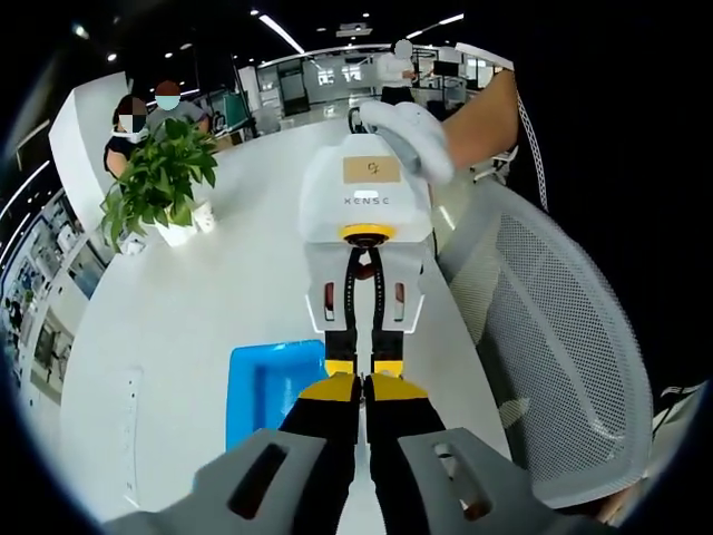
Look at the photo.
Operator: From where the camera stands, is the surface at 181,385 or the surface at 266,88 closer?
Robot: The surface at 181,385
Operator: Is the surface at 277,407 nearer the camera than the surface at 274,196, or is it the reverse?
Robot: The surface at 277,407
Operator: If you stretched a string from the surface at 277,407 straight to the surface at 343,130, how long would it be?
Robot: ~124.5cm
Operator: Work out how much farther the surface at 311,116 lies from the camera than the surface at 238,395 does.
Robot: ~364.3cm
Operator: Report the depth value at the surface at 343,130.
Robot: ~109.8cm
